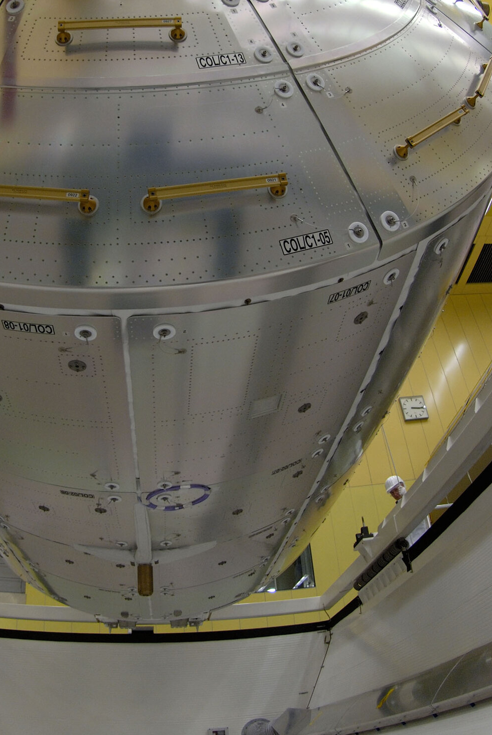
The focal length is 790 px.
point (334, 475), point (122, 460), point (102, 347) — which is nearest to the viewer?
point (102, 347)

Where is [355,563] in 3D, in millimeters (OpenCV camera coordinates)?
(966, 1751, 7734)

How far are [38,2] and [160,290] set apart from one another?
1606 millimetres

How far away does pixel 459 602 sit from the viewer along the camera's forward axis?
19.7 ft

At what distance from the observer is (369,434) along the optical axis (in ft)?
17.2

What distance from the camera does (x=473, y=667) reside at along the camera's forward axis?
5.24 metres

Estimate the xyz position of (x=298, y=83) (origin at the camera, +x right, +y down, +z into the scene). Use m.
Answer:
(0.25, -1.33, 3.63)

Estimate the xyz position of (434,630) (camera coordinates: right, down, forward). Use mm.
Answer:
(1337, 1873, 6283)

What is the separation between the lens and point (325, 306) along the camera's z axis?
3.66 metres

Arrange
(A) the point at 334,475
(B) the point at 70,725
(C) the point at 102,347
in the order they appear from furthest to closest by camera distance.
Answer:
(B) the point at 70,725
(A) the point at 334,475
(C) the point at 102,347

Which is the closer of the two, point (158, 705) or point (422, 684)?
point (422, 684)

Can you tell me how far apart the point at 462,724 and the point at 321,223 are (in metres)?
3.13

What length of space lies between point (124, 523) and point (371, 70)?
9.28ft

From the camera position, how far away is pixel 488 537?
582cm

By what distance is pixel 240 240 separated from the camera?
3.34 meters

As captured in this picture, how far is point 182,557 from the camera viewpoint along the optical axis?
5.21 meters

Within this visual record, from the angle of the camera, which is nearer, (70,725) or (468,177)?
(468,177)

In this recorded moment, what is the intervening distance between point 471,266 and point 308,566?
17.9 ft

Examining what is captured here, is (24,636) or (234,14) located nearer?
(234,14)

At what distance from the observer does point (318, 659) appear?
8410 mm

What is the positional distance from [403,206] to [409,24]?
4.07 feet

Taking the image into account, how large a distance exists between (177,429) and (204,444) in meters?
0.21

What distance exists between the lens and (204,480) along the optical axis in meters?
4.39
